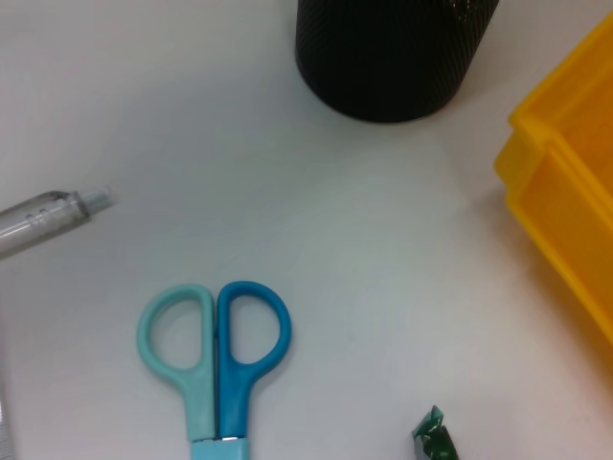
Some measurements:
scissors in view	True
range to the spot at (x=379, y=129)	25.5 cm
pen holder position in the image	(x=394, y=47)
point-to-point distance the spot at (x=436, y=68)–the spot at (x=597, y=20)	11.9 cm
